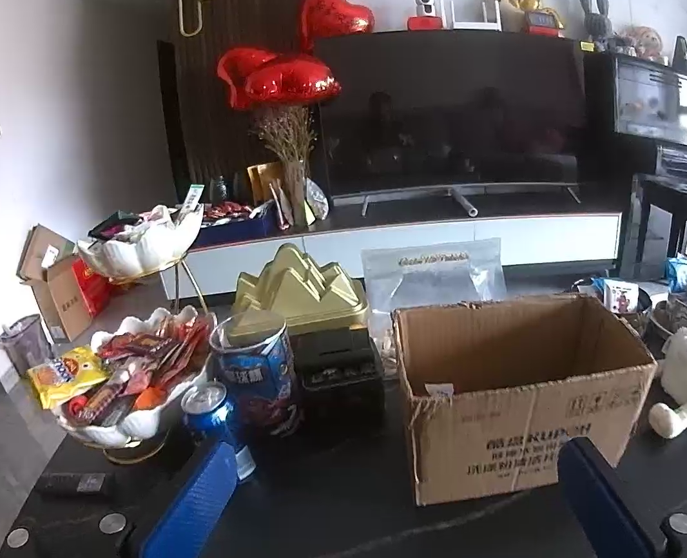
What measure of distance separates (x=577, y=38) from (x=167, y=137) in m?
3.51

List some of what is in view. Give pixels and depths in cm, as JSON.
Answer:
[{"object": "blue tub", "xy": [254, 366], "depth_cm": 42.8}, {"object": "black case", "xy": [341, 371], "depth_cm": 48.0}, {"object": "zip bag", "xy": [432, 277], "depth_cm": 56.1}, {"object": "gold tin", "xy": [297, 289], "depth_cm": 54.7}, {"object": "brown cardboard box", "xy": [532, 405], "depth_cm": 28.1}, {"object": "blue can", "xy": [210, 415], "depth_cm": 37.1}]

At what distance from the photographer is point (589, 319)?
0.39m

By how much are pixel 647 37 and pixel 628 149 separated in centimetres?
76.4

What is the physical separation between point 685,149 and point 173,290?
2.18m

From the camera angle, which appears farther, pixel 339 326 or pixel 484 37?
pixel 484 37

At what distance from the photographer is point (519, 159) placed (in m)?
1.59

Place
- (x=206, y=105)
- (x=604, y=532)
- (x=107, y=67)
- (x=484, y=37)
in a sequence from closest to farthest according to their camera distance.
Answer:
(x=604, y=532), (x=484, y=37), (x=206, y=105), (x=107, y=67)

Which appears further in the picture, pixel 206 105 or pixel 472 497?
pixel 206 105

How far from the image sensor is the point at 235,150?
68.02 inches

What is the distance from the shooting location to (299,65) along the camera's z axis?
1291 millimetres

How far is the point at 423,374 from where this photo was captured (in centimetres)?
44.6

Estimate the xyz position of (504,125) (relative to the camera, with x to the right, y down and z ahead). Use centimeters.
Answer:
(67.2, -68.8, 153.7)

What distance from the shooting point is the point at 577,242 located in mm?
1414

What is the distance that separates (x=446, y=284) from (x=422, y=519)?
33.4 centimetres

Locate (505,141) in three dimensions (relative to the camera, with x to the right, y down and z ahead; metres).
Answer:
(0.686, -0.624, 1.564)

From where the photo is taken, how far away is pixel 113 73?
2.50 m

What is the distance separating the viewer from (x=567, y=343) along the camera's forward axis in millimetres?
419
